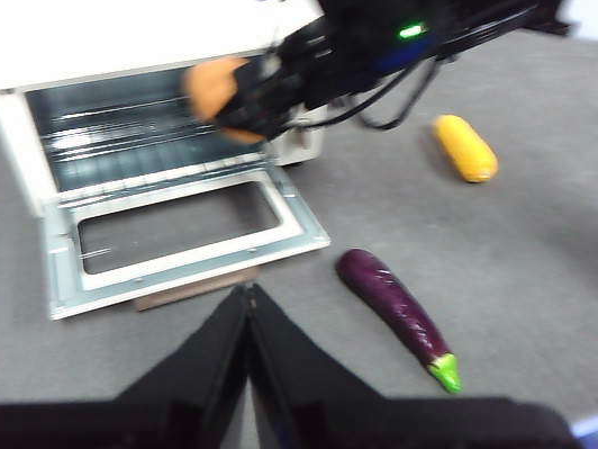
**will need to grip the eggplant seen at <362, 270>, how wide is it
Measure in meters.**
Probably around 0.035 m.

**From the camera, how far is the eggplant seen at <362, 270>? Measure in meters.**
Roughly 0.533 m.

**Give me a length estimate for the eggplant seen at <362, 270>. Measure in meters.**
Maybe 0.154 m.

